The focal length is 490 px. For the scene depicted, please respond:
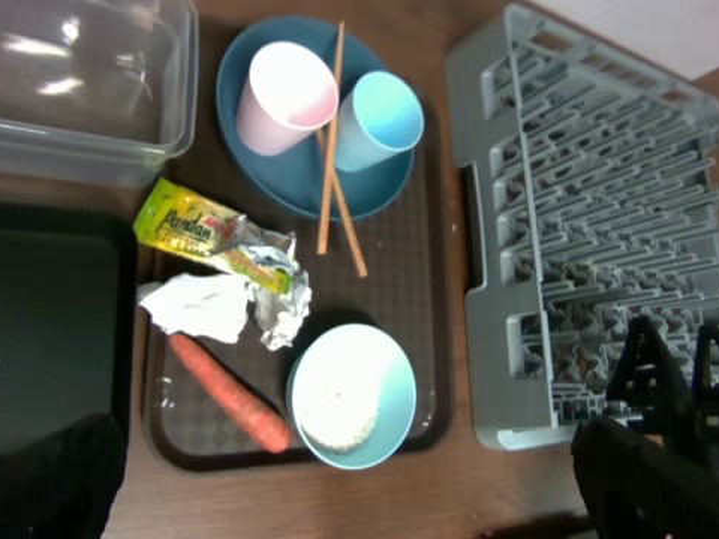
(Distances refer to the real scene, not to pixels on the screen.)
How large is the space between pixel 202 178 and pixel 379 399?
25.8 centimetres

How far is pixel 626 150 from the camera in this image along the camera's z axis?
0.740 m

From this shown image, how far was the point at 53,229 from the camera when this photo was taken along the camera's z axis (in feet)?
1.185

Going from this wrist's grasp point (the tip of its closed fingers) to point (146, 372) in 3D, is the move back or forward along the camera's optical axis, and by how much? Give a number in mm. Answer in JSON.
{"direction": "forward", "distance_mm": 275}

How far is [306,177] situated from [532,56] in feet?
1.155

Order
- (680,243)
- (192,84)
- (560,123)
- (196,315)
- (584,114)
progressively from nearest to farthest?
(192,84) → (196,315) → (560,123) → (584,114) → (680,243)

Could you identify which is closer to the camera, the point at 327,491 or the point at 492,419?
the point at 327,491

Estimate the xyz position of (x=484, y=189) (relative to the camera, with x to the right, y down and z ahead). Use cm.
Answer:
(13.9, -8.9, 54.6)

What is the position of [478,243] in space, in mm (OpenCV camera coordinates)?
(134, -30, 554)

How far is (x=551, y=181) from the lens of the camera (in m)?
0.655

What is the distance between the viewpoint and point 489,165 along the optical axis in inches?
21.35

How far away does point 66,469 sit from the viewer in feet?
0.252

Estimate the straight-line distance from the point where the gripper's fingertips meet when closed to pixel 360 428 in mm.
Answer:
362

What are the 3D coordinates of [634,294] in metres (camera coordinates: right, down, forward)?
(0.381, 0.034, 0.680)

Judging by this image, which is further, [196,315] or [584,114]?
[584,114]

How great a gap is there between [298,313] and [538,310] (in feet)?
0.777

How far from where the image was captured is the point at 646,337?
0.429 meters

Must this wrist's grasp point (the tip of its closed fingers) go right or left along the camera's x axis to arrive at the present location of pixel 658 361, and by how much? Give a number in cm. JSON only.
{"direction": "right", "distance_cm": 25.3}

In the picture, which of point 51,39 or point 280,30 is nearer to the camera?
point 51,39

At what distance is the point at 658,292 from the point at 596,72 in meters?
0.322

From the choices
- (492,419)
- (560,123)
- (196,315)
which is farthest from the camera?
(560,123)

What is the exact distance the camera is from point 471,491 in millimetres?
510

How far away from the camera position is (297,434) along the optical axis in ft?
1.397

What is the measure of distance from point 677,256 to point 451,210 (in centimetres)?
40.0

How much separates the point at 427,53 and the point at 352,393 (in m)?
0.422

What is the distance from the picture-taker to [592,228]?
2.218 ft

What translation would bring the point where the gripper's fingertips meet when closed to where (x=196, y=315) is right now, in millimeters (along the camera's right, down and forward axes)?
(-120, 1, 269)
